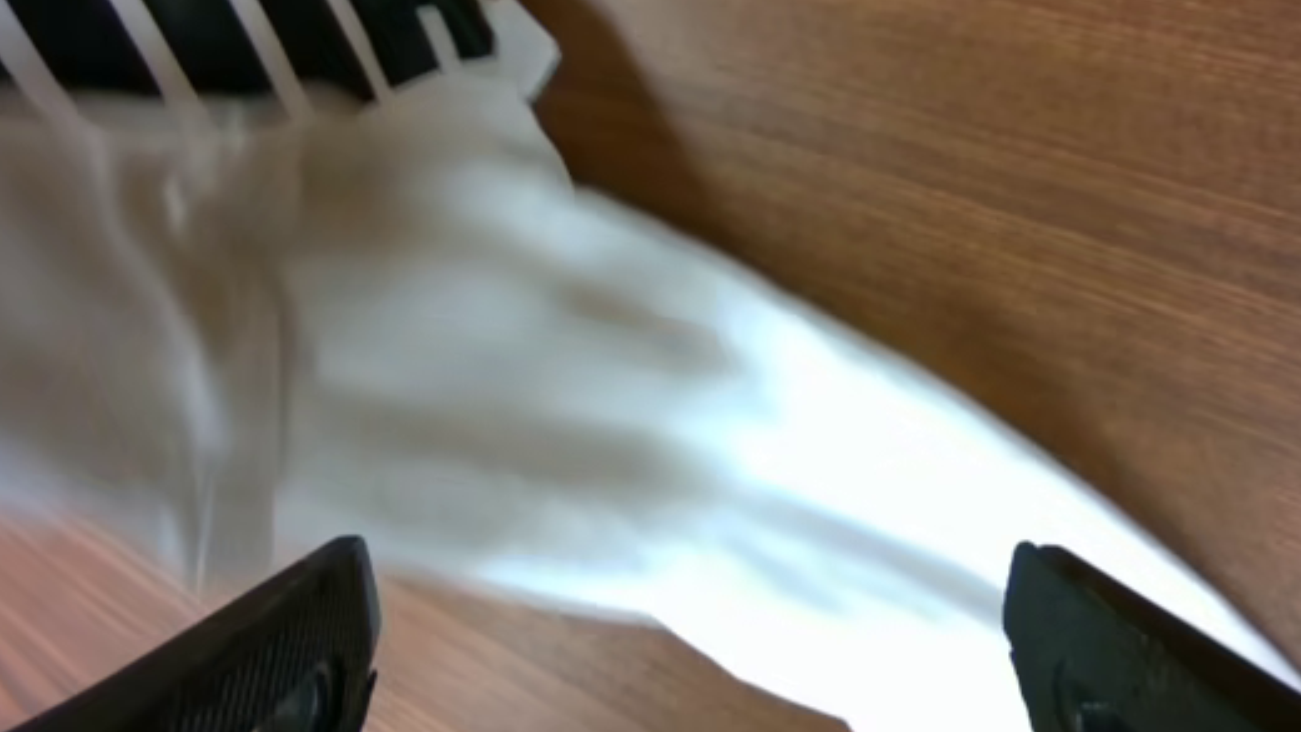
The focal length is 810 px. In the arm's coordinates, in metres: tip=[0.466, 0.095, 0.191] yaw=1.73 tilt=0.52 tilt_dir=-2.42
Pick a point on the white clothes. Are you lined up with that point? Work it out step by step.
White clothes: pixel (493, 385)
Going straight down, the gripper lands at: (873, 387)
Error right in the picture ≈ -0.136 m
Error up in the picture ≈ -0.002 m
Picture right, in the arm's axes = (cos(yaw), sin(yaw)) = (cos(1.73), sin(1.73)) = (-0.159, 0.987)
Picture up, in the arm's axes = (-sin(yaw), cos(yaw)) = (-0.987, -0.159)
Move = error right × picture right + error up × picture up = -0.136 × (-0.159, 0.987) + (-0.002) × (-0.987, -0.159) = (0.024, -0.134) m
Target = tip + move = (0.466, 0.095) + (0.024, -0.134) = (0.490, -0.039) m
Distance to move = √(0.024² + (-0.134)²) = 0.136 m
Lined up (within 0.02 m)? 0.136 ≥ 0.02, so no
